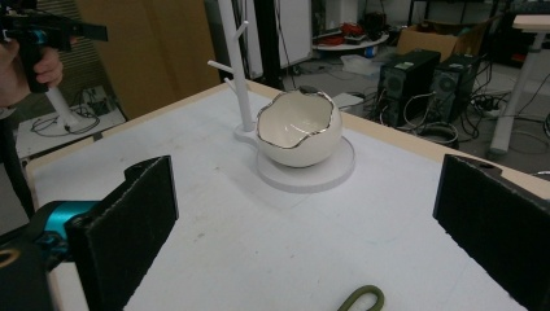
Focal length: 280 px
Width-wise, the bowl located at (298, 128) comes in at 130mm.
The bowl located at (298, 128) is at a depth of 464mm.
